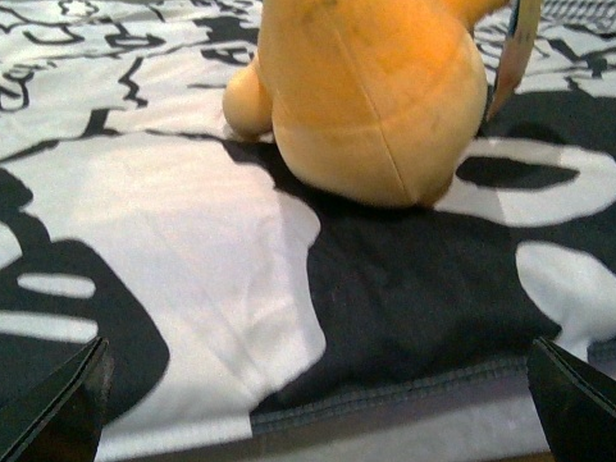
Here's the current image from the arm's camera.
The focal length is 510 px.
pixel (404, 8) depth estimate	7.8 inches.
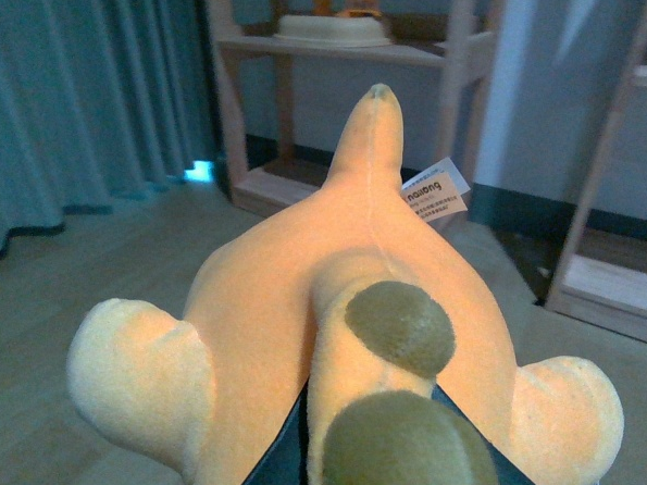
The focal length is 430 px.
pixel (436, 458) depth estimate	2.2 inches.
